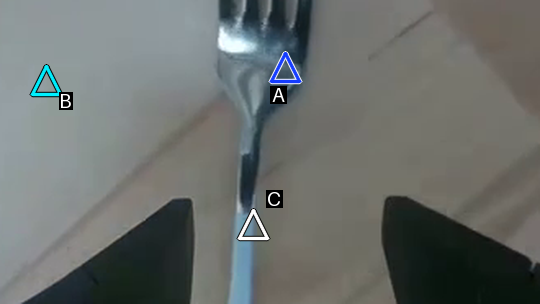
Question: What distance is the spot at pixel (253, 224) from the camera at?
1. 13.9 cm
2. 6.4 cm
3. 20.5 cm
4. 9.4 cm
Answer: 1. 13.9 cm

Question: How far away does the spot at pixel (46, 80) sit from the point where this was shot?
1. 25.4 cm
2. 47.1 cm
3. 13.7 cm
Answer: 3. 13.7 cm

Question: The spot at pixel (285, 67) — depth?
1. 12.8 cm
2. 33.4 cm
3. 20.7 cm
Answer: 1. 12.8 cm

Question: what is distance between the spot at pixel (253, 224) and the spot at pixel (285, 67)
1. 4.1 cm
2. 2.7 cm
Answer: 1. 4.1 cm

